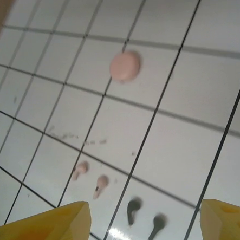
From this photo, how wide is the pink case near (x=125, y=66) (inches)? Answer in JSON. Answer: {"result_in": 2.0}
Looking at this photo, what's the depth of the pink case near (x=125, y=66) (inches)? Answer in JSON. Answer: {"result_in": 13.1}
